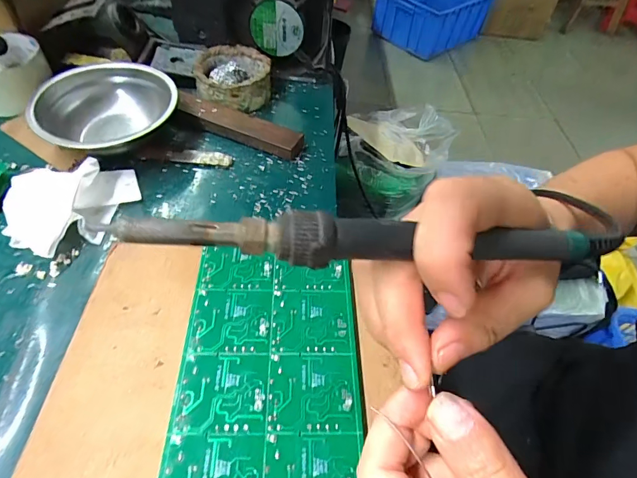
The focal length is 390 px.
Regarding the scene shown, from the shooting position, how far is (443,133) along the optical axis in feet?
2.801

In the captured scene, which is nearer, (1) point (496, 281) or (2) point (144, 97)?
(1) point (496, 281)

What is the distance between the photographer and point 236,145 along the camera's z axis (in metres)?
0.405

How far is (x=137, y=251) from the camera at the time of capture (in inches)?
11.53

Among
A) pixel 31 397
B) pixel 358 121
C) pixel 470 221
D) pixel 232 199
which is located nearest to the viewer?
pixel 470 221

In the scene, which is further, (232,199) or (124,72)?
(124,72)

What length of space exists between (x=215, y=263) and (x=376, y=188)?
1.535 feet

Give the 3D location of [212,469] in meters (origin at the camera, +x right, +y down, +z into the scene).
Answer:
(-0.055, 0.119, 0.200)

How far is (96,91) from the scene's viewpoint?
1.288ft

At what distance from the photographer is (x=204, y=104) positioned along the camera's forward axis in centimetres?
42.2

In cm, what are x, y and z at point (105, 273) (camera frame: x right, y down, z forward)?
(-15.3, 2.5, 27.8)

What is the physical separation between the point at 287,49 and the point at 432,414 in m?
0.435

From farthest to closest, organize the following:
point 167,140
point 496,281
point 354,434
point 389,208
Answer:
point 389,208, point 167,140, point 354,434, point 496,281

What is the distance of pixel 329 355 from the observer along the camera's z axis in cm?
24.2

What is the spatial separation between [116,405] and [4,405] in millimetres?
74

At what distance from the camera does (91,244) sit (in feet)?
1.024

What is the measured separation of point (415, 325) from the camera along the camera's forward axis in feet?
0.475

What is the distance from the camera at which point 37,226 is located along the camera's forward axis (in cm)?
31.0

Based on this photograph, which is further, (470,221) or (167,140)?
(167,140)

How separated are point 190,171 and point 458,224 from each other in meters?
0.309

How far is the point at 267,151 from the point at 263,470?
28.8 centimetres

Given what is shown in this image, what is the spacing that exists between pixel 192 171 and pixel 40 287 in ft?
0.521

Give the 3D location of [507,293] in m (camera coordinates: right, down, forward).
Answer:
(0.077, 0.022, 0.158)
